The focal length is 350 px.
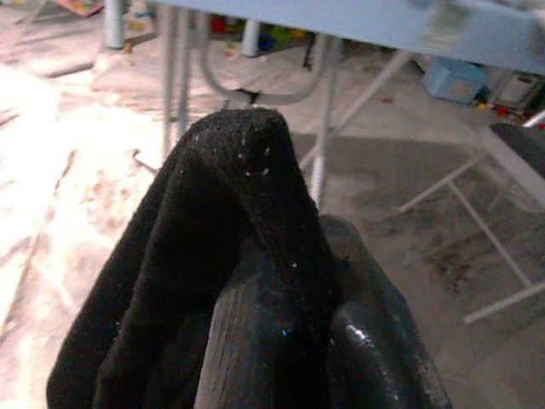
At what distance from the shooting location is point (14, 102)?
44.33 inches

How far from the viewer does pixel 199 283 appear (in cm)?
8.7

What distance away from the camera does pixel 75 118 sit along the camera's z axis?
113.8cm

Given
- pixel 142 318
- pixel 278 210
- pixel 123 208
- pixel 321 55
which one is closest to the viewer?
pixel 278 210

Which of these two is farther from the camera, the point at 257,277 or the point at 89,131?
the point at 89,131

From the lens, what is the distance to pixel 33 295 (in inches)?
29.92

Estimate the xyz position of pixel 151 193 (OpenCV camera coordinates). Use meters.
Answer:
(-0.032, -0.003, 0.087)

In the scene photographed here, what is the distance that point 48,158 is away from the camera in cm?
100.7

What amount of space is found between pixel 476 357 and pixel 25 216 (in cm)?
123.0

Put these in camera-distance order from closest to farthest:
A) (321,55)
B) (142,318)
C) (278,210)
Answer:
(278,210), (142,318), (321,55)

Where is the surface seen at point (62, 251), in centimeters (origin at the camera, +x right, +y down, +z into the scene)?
(-52.7, 11.1, 83.7)

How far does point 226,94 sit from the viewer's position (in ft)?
2.46

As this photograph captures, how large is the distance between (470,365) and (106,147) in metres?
1.22

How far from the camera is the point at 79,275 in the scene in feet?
2.65

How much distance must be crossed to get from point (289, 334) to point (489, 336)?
110.2 centimetres

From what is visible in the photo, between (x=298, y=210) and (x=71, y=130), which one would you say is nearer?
(x=298, y=210)

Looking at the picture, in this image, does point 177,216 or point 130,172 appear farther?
point 130,172

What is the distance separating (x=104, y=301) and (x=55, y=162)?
1101 millimetres

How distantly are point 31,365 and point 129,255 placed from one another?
31.24 inches

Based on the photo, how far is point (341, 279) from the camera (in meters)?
0.06

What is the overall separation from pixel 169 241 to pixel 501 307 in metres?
1.02

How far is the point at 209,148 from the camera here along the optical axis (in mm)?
63

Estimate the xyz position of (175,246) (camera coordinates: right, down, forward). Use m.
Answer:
(-0.023, 0.009, 0.078)
